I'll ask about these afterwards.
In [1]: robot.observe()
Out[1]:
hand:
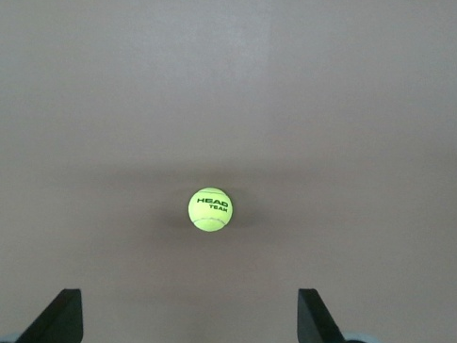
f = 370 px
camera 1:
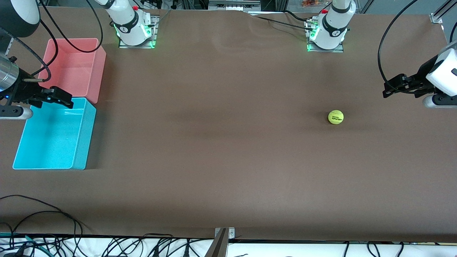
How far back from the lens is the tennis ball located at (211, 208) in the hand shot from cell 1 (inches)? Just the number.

21.1

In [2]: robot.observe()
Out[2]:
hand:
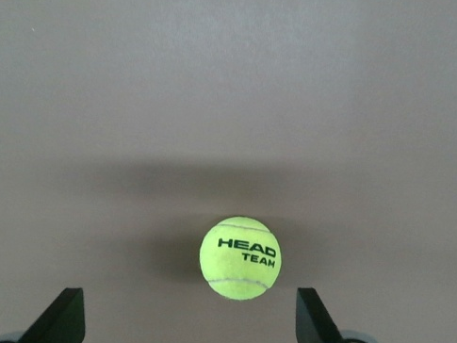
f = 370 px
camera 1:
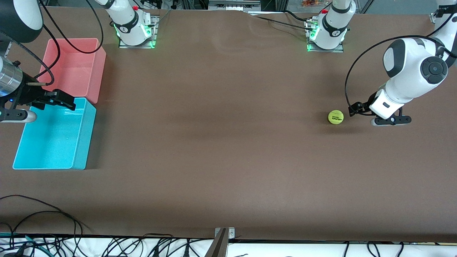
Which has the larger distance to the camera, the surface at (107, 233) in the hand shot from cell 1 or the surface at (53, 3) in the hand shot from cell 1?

surface at (107, 233) in the hand shot from cell 1

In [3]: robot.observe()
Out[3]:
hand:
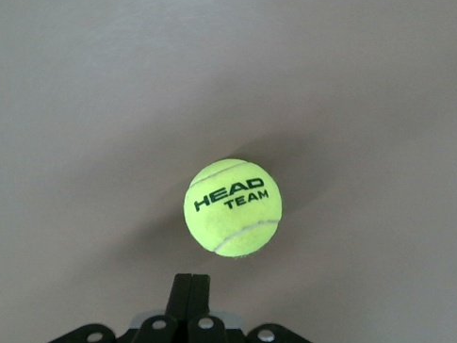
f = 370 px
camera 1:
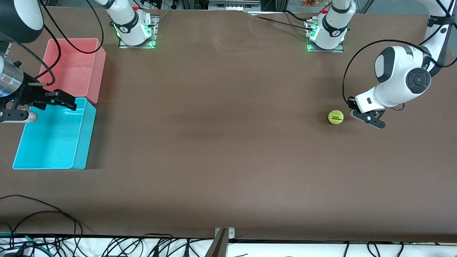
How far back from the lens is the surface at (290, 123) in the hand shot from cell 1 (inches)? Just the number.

22.4

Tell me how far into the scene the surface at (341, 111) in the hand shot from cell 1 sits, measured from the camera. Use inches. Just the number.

22.3

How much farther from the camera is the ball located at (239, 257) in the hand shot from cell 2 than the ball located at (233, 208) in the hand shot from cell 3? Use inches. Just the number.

2.1

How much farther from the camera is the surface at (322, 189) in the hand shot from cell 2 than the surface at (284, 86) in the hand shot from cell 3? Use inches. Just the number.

2.5

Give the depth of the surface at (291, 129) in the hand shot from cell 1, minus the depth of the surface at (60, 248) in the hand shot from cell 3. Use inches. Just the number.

11.6

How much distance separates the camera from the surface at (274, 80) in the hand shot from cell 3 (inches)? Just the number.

10.2

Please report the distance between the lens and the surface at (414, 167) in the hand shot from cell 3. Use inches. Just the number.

11.4

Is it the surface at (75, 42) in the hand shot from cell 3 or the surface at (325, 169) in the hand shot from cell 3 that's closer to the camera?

surface at (75, 42) in the hand shot from cell 3

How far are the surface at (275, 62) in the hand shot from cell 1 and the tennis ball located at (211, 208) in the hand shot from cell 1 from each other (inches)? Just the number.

9.4

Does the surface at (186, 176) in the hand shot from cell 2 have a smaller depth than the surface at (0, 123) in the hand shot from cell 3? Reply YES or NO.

NO.

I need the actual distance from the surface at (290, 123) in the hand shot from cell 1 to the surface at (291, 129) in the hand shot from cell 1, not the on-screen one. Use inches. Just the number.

0.4

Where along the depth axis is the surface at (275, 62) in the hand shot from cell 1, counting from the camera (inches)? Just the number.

21.5

